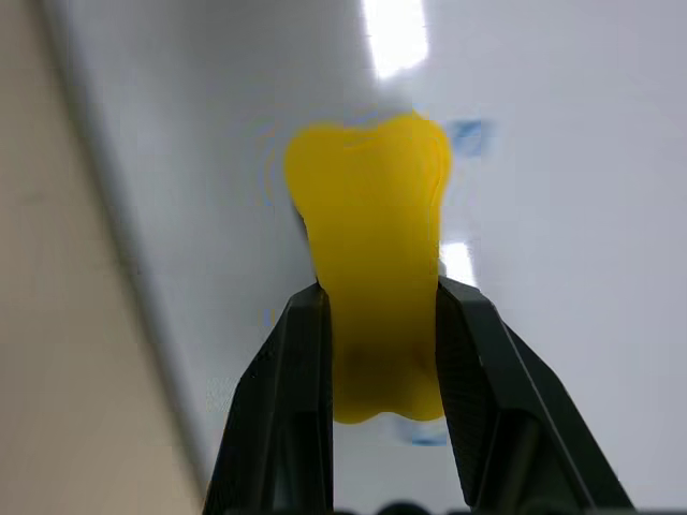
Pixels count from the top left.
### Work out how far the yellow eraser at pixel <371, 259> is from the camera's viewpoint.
86 millimeters

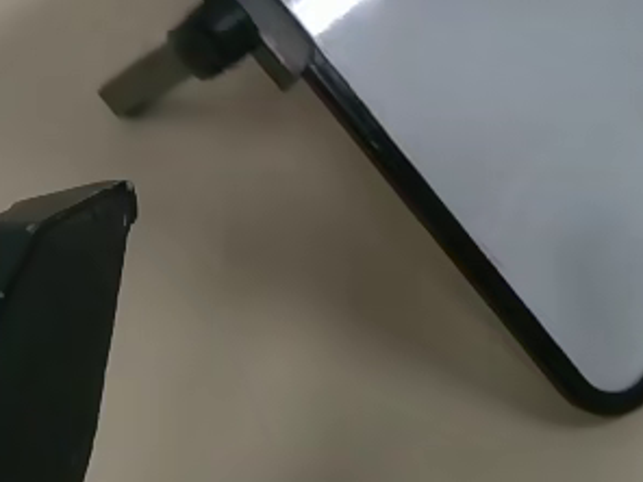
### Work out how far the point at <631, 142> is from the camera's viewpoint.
177 millimeters

